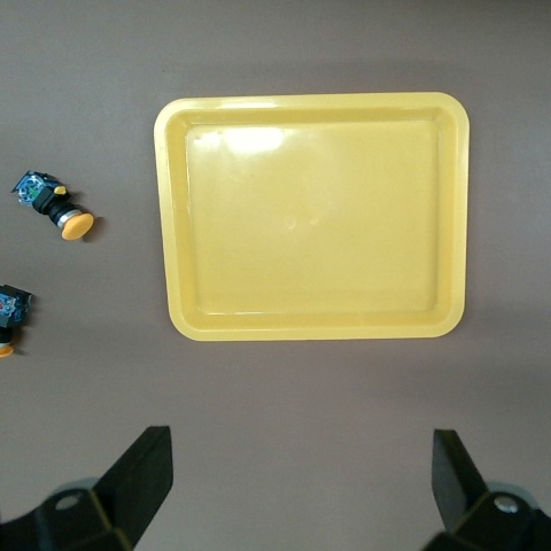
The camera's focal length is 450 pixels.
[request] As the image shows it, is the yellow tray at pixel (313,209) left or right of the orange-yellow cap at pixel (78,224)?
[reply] Right
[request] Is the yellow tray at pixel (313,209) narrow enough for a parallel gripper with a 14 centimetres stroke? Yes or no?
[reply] No
